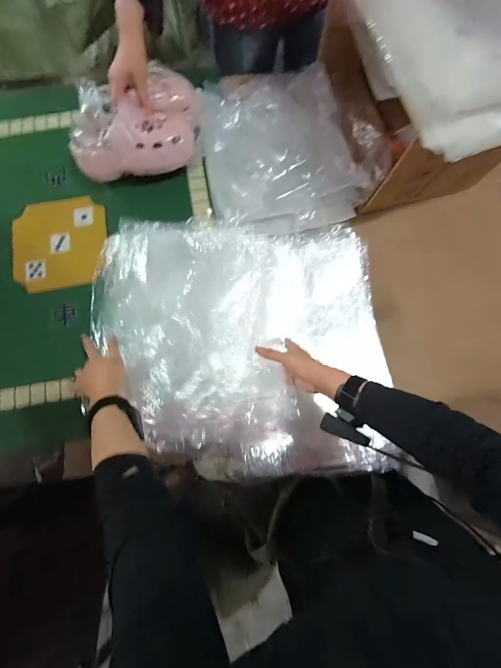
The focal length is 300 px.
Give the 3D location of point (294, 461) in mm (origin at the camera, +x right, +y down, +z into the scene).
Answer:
(81, 235, 560)

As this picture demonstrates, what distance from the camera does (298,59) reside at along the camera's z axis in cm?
86.2

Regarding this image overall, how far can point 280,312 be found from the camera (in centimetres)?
60.5

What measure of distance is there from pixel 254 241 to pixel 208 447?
39.7cm

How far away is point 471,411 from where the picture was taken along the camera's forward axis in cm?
66.4

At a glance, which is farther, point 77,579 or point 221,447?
point 77,579

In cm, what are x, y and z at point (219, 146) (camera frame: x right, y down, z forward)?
(-7.1, -42.4, 68.4)

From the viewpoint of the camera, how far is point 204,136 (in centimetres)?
67.9

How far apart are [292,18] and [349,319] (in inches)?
29.53

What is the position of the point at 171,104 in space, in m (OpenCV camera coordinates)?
(-0.168, -0.489, 0.645)

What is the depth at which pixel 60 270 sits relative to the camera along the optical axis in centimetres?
66.7

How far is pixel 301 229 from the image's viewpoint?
66.5 centimetres

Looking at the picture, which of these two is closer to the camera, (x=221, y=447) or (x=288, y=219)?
(x=221, y=447)

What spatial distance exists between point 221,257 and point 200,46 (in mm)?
590

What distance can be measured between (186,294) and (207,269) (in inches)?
2.64

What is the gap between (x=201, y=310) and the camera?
61.1cm

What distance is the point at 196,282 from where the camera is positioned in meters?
0.620

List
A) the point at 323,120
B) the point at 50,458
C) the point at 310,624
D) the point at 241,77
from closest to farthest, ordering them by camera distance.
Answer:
the point at 310,624, the point at 50,458, the point at 323,120, the point at 241,77

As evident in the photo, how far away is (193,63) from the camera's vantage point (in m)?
0.759

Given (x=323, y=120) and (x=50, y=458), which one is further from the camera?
(x=323, y=120)

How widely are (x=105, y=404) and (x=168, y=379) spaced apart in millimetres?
132

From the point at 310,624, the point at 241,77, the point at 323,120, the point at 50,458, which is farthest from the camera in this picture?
the point at 241,77

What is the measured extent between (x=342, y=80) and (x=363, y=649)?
3.619ft
